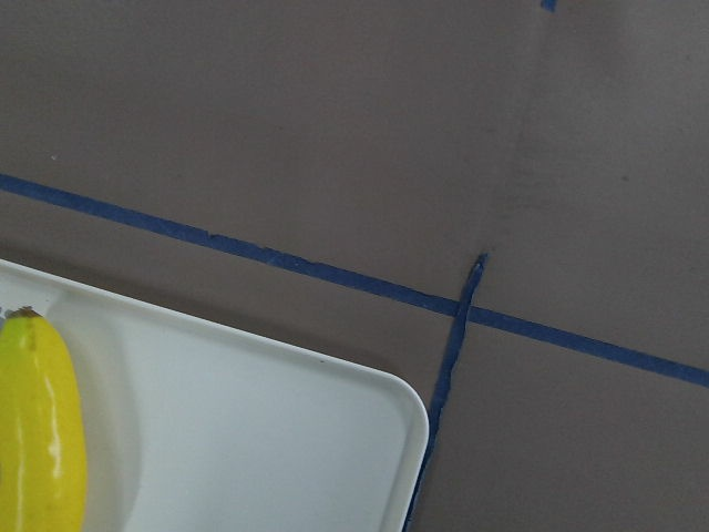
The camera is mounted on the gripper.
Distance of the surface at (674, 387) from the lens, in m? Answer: 0.324 m.
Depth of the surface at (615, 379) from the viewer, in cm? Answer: About 32.4 cm from the camera.
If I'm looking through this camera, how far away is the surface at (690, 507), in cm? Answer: The surface at (690, 507) sits about 31.9 cm away.
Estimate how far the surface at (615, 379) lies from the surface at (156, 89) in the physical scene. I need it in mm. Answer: Around 344 mm.
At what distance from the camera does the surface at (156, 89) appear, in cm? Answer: Maybe 32.9 cm.
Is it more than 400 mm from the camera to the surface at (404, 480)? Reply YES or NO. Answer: NO
